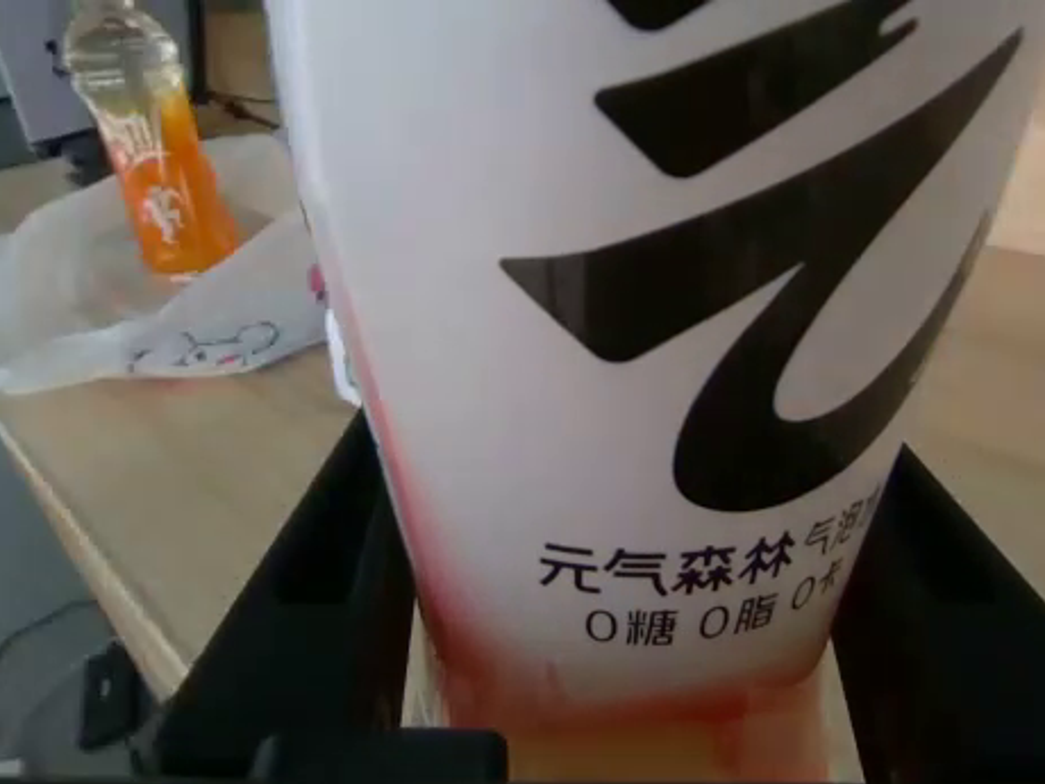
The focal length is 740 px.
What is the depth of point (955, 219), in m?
0.057
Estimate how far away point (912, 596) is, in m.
0.079
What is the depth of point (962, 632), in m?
0.074
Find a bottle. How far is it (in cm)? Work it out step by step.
Position in the image: (123, 64)
Edges: (108, 147), (192, 119)
Span in the image = sqrt((192 - 108)^2 + (147 - 119)^2) = 89 px
Actual span ≈ 5.6 cm
Depth = focal length * actual span / span in the image = 740 * 5.6 / 89 = 46.6 cm
